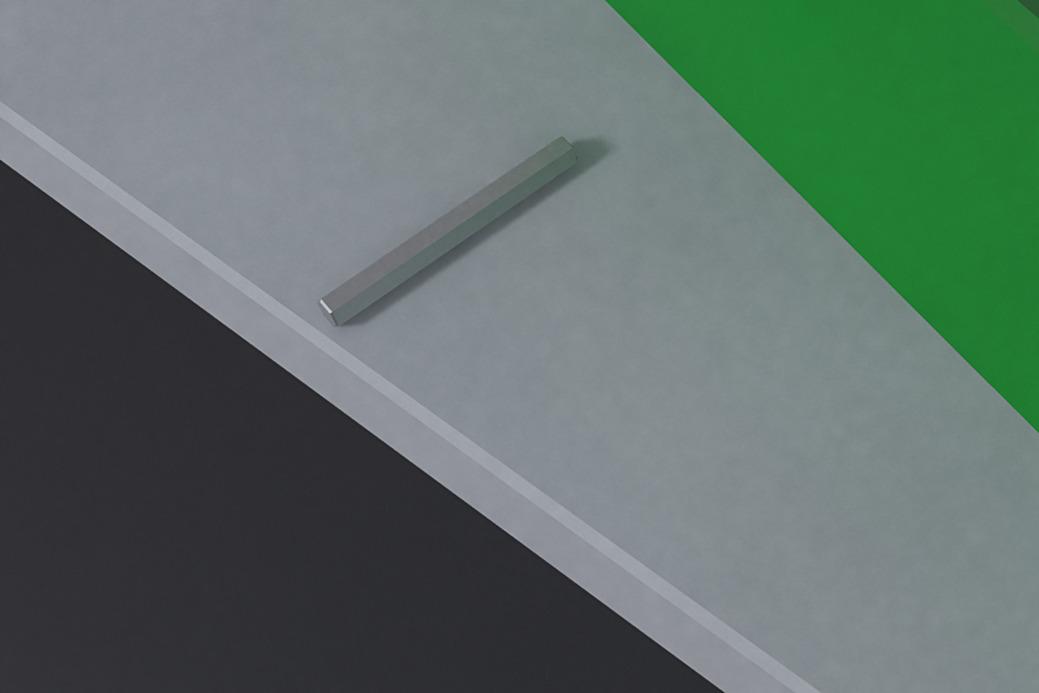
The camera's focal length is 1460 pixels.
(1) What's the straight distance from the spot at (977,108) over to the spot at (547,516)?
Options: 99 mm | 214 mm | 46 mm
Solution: 99 mm
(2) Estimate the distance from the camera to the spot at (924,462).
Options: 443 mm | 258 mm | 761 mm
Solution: 258 mm
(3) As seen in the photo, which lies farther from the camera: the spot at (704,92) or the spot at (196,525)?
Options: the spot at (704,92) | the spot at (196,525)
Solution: the spot at (196,525)
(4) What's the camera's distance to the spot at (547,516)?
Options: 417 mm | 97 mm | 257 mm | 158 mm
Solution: 257 mm
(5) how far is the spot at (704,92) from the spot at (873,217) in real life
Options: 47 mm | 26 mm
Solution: 47 mm
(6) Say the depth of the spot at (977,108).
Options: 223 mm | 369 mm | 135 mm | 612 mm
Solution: 223 mm
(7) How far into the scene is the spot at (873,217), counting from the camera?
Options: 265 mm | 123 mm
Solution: 265 mm
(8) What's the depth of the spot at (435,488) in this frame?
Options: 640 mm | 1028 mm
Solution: 1028 mm
